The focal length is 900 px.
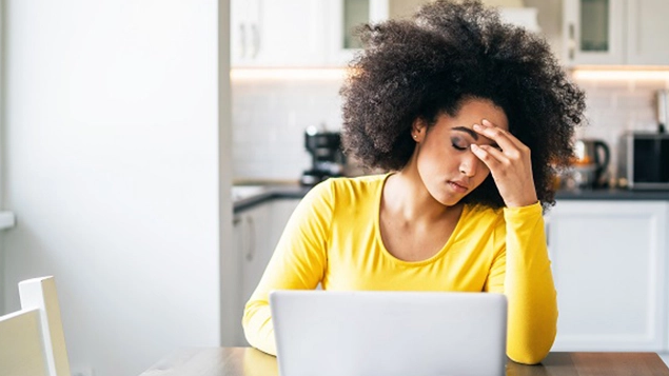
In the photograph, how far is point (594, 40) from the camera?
175 inches

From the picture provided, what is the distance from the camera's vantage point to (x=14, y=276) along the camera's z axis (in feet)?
9.01

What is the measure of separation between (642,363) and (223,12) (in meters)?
1.66

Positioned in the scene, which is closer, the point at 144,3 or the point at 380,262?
the point at 380,262

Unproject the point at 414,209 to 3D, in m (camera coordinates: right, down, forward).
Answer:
(0.16, 0.04, 1.85)

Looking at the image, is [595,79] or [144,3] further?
[595,79]

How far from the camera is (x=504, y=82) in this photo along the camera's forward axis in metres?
1.72

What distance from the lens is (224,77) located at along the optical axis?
273 centimetres

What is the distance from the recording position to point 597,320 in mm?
4164

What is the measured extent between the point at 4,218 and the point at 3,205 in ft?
0.27

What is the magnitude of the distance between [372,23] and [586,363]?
0.84m

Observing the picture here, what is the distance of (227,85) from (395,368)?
172 centimetres

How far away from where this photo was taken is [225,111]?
2.74 m

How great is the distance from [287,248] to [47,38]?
1277 mm

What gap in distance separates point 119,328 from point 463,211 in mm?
1317

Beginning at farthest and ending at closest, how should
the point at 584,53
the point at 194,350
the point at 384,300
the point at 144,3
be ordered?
1. the point at 584,53
2. the point at 144,3
3. the point at 194,350
4. the point at 384,300

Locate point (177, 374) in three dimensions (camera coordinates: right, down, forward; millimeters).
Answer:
(-254, 302, 1464)

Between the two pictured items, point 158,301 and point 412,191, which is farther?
point 158,301

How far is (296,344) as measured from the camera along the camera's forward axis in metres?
1.18

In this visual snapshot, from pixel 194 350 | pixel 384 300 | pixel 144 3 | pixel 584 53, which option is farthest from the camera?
pixel 584 53

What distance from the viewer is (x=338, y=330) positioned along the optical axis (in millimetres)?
1153

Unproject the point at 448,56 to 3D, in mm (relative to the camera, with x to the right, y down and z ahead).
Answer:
(218, -252, 1729)

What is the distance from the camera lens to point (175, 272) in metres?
2.71
